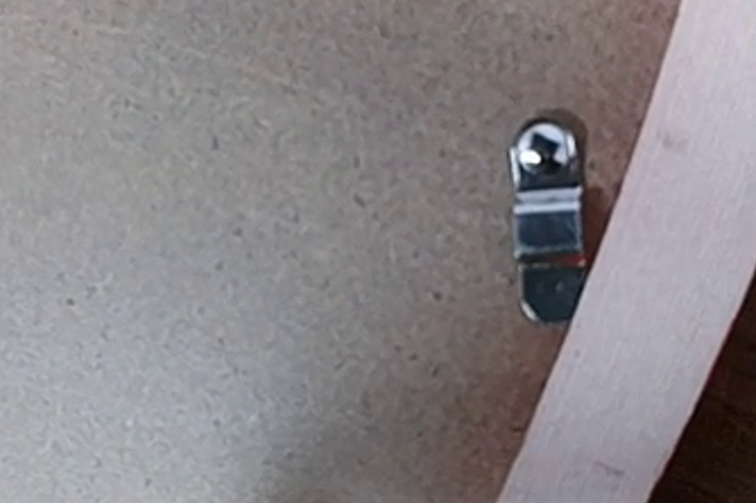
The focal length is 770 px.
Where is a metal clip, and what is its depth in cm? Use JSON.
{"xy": [548, 155], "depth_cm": 8.9}
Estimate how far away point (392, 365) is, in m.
0.104
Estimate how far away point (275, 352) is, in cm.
11.0
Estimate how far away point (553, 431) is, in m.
0.089
